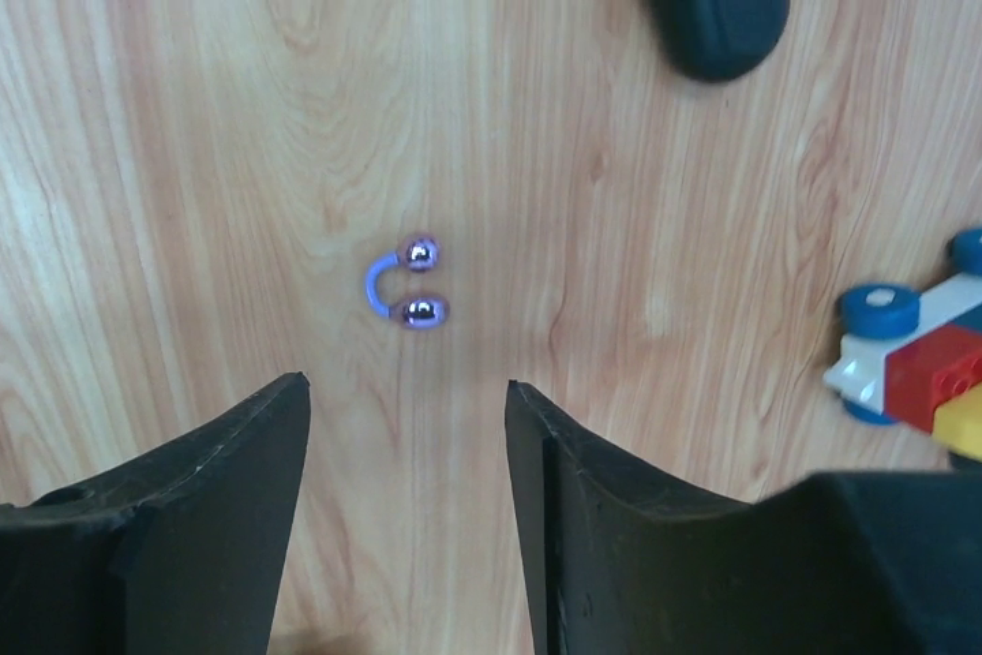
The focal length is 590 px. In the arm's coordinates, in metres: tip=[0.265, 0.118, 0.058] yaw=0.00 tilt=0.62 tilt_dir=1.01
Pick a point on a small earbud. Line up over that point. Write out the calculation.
Small earbud: at (419, 313)
Where the gripper would land: (359, 331)
Error right in the image ≈ 0.020 m
Error up in the image ≈ 0.005 m
Image right, in the arm's axes = (cos(yaw), sin(yaw)) = (cos(0.00), sin(0.00)) = (1.000, 0.000)
Image up, in the arm's axes = (-sin(yaw), cos(yaw)) = (0.000, 1.000)
Move = error right × image right + error up × image up = 0.020 × (1.000, 0.000) + 0.005 × (0.000, 1.000) = (0.020, 0.005) m
Goal = tip + move = (0.265, 0.118) + (0.020, 0.005) = (0.285, 0.123) m
Distance to move = √(0.020² + 0.005²) = 0.021 m
Lined up before moving (within 0.02 m)? 0.021 ≥ 0.02, so no
